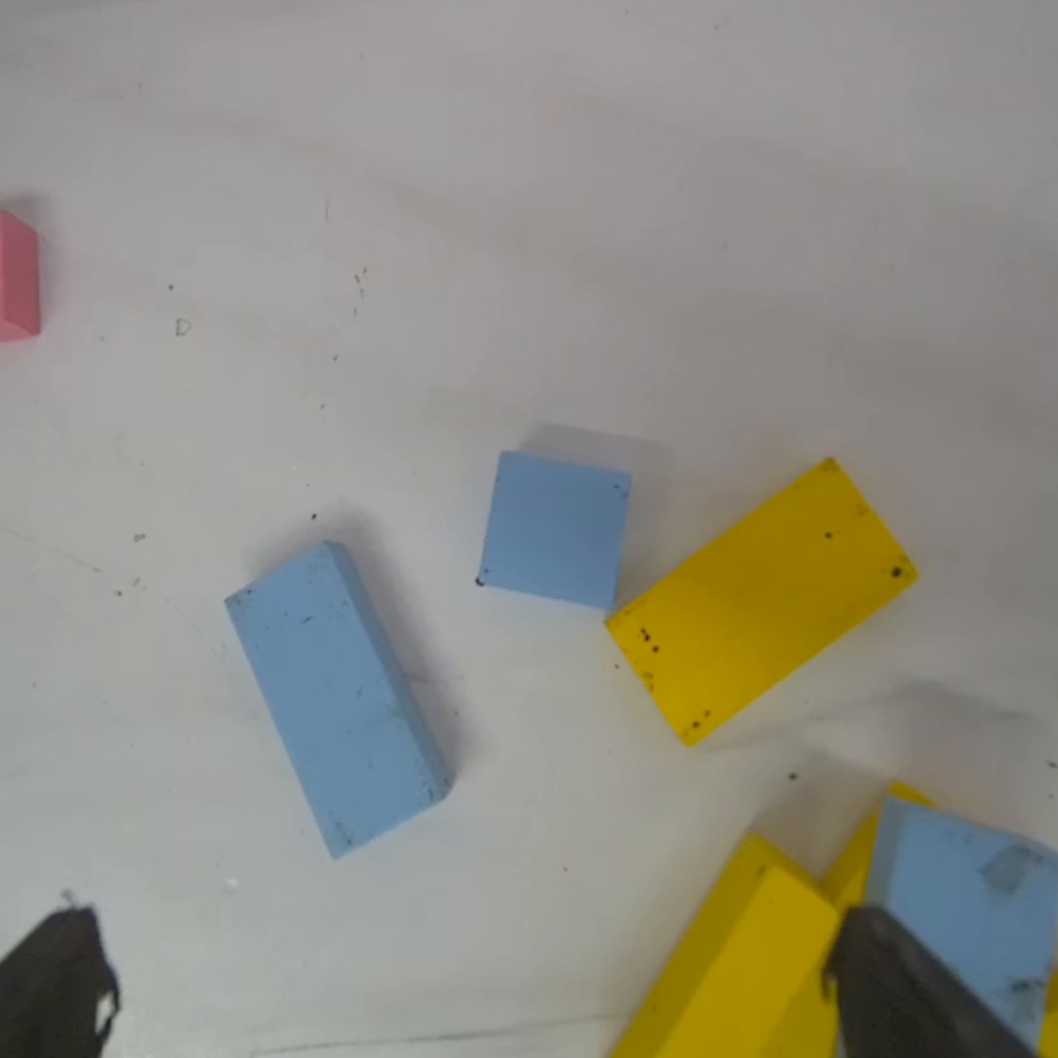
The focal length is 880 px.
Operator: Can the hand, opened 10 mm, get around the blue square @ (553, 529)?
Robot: no
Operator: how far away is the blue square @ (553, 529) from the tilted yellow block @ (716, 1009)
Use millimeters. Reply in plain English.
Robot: The direct distance between the tilted yellow block @ (716, 1009) and the blue square @ (553, 529) works out to 93 mm.
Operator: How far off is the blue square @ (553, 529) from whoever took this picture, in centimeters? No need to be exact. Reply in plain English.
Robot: The blue square @ (553, 529) is at a depth of 20 cm.
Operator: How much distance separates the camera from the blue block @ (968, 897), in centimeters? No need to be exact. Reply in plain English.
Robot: In this image, the depth of the blue block @ (968, 897) is roughly 16 cm.
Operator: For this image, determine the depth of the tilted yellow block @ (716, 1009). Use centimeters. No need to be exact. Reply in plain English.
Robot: The tilted yellow block @ (716, 1009) has a depth from the camera of 17 cm.
